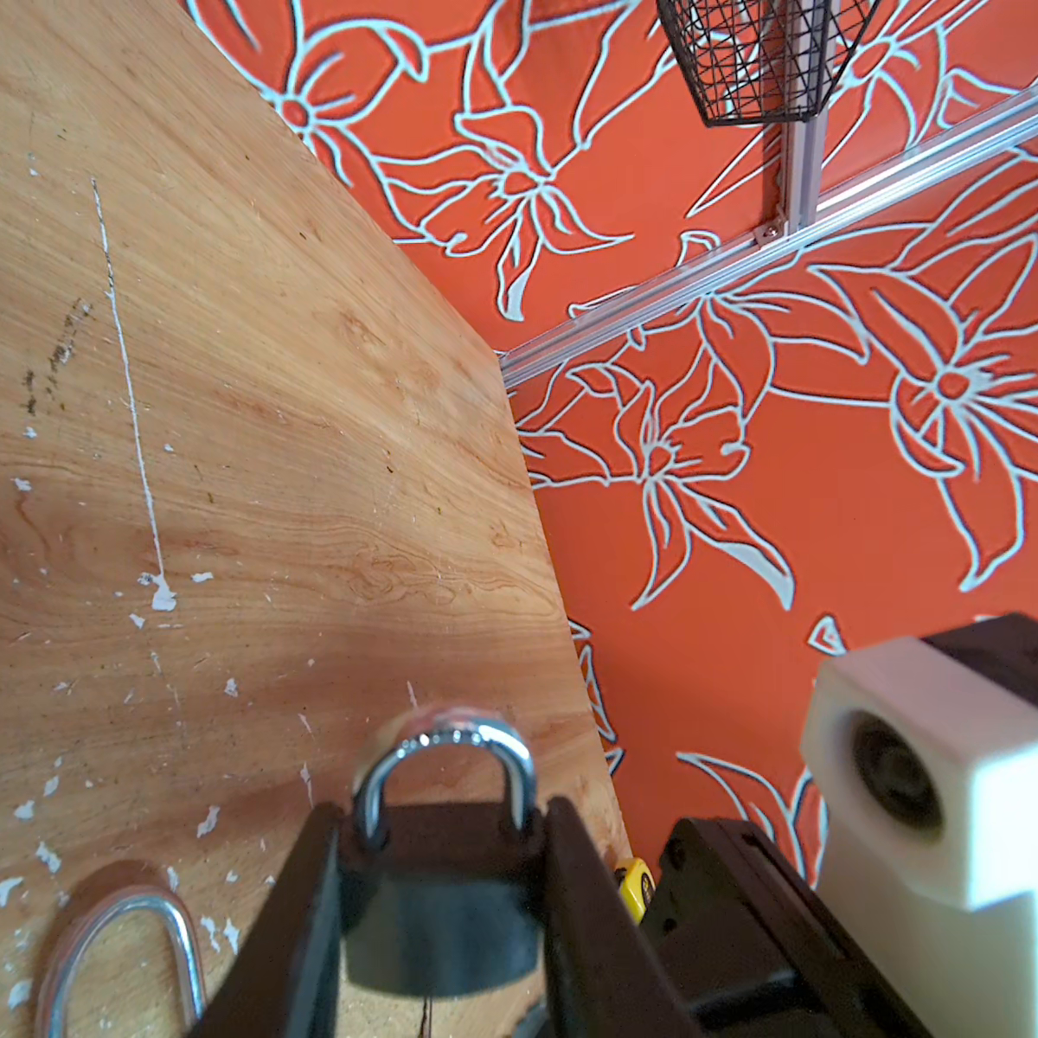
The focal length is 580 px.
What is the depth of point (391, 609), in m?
0.356
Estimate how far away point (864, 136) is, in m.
0.626
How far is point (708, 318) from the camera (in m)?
0.759
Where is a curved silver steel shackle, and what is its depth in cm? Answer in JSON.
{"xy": [137, 899], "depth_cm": 7.6}
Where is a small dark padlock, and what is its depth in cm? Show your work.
Position in the image: (442, 867)
Endpoints: (339, 852), (542, 852)
Size in the image = 542 - 339 = 203 px
Real size ≈ 2.8 cm
Depth = focal length × real size / size in the image = 580 × 2.8 / 203 = 8.0 cm
